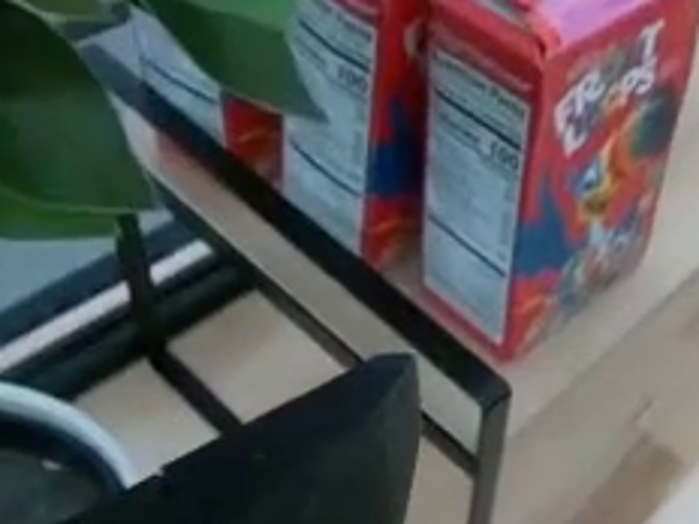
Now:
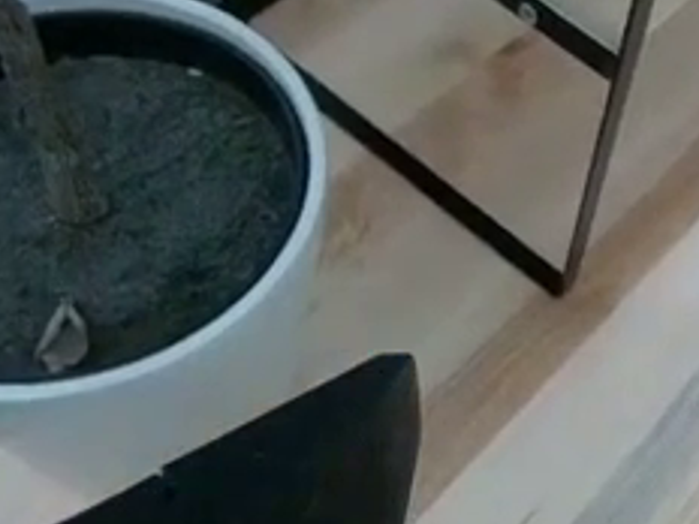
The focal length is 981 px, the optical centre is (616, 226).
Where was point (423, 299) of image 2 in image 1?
out of view
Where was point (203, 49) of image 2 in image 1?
[57, 445]
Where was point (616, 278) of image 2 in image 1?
out of view
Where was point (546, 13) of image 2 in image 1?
hidden
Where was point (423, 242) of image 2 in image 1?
out of view
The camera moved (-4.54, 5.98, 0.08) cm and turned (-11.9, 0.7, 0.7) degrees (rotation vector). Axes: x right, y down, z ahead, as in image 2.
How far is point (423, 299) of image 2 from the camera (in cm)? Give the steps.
In image 1: out of view, so can't triangulate
Estimated depth ≈ 40.6 cm
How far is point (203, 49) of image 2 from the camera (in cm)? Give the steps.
In image 1: (57, 445)
Lens distortion: small
With the camera's turn undone = (57, 445) rotated by (11.9, -0.7, -0.7) degrees = (57, 245)
Parallax in y = 245 − 49 = 196 px
Pixels from centre = 245 − 226 = 19 px
Depth = (focal length × move down − pixels from centre × move ahead) ÷ parallax = (981 × 5.98 − 19 × 0.08) ÷ 196 = (5866.38 − 1.52) ÷ 196 = 5864.86 ÷ 196 = 29.9 cm
